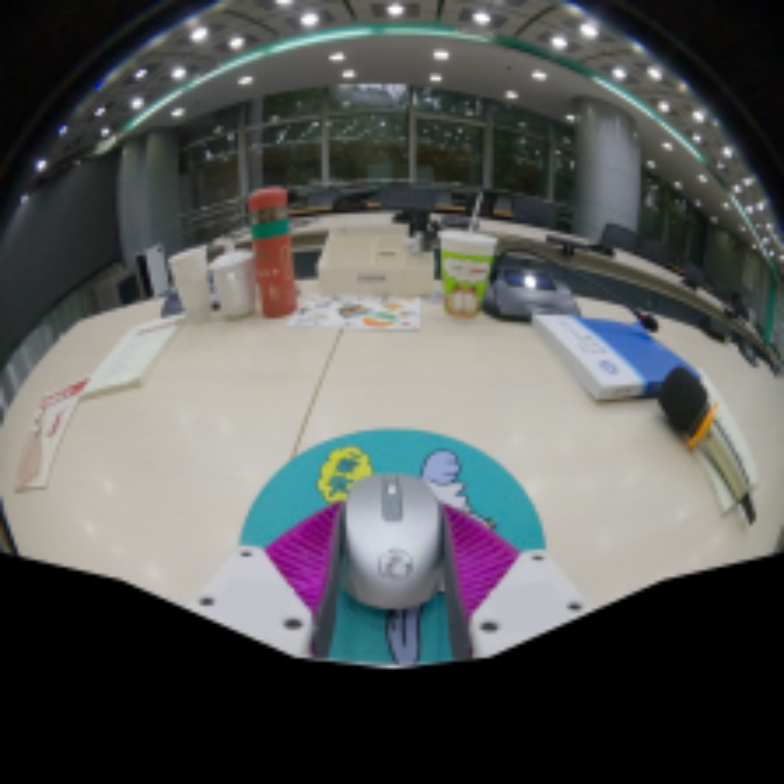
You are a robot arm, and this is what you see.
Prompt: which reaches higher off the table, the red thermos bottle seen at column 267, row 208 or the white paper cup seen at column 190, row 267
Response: The red thermos bottle is taller.

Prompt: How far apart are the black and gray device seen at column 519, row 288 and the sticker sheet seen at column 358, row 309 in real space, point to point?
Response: That's roughly 0.29 m.

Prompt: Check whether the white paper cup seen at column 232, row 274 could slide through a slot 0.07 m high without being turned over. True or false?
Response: false

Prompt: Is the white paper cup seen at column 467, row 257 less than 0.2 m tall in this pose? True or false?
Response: true

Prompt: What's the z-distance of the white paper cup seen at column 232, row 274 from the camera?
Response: That's 0.43 m.

